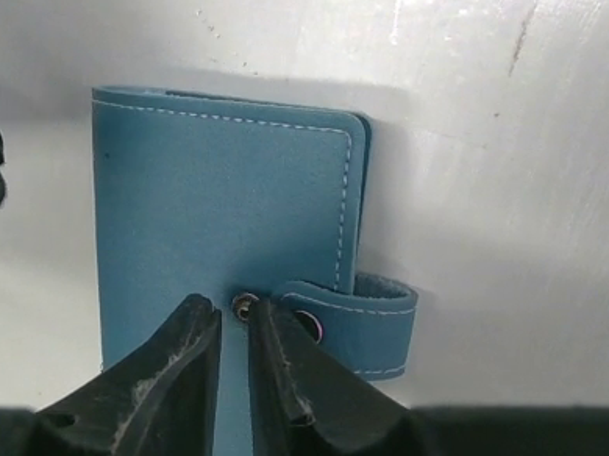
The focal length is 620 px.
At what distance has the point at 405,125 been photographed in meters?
0.15

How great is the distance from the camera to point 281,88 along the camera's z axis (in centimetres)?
15.5

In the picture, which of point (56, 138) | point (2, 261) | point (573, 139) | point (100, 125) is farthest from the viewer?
point (2, 261)

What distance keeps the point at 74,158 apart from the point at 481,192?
0.392 feet

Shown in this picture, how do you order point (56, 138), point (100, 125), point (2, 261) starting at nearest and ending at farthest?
point (100, 125) → point (56, 138) → point (2, 261)

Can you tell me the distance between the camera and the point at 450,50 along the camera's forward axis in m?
0.14

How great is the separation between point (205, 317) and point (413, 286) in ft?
0.18

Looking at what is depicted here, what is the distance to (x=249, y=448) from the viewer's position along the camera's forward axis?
0.17 metres

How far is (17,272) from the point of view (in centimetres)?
20.8

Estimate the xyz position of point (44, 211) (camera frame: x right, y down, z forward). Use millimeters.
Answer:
(-86, -5, 195)

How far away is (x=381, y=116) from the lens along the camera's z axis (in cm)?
14.8

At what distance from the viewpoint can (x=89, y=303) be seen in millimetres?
199

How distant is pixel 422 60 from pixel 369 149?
0.02 meters

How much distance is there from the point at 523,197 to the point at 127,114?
0.10m

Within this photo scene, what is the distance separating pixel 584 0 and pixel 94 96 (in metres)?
0.12

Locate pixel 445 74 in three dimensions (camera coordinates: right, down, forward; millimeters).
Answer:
(31, -34, 140)

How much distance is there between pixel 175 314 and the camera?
0.405 feet

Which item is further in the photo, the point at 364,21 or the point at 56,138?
the point at 56,138

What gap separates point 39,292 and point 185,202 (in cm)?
8.7

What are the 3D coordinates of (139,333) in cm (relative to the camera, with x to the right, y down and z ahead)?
(-4.8, 3.1, 17.3)

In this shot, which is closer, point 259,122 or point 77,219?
point 259,122

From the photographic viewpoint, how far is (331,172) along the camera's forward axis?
0.14 m

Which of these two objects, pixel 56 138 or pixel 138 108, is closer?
pixel 138 108
